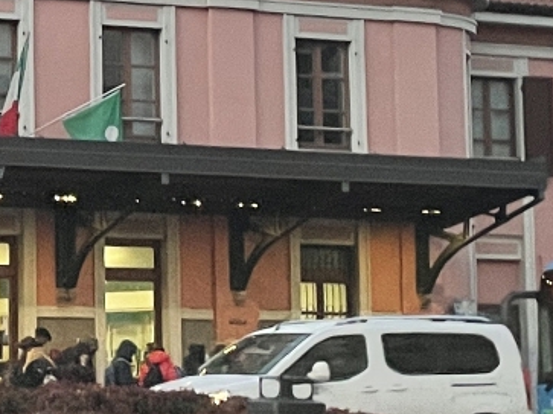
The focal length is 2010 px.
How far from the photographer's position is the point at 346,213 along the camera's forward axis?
33.3 m

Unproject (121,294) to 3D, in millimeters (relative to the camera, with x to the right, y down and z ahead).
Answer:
(-2485, 1401, 32168)

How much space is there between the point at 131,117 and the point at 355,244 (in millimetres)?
4478

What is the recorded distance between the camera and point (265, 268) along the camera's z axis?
1294 inches

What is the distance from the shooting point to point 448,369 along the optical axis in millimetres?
25045

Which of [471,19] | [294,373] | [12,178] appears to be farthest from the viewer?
[471,19]

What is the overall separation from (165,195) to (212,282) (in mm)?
1954

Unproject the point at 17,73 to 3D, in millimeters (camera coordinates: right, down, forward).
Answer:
(-3902, -2008, 30358)

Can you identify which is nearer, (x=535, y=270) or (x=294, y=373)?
(x=294, y=373)

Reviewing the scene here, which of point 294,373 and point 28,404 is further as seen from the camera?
point 294,373

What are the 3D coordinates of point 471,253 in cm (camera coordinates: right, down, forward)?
(344, 82, 3534)

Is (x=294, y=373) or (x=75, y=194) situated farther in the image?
(x=75, y=194)

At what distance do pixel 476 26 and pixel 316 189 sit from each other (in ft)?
20.0

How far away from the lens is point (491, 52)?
121 feet

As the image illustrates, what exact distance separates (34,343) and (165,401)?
716cm

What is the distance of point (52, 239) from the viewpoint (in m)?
31.3

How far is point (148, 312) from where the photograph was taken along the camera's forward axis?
106ft

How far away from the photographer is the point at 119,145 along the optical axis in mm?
28631

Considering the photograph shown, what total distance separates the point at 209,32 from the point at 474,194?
5024 millimetres

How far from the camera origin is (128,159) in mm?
28627

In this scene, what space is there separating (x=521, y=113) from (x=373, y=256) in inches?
201

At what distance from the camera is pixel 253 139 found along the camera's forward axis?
32708 mm

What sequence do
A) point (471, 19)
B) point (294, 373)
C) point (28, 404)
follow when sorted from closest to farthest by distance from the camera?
point (28, 404), point (294, 373), point (471, 19)
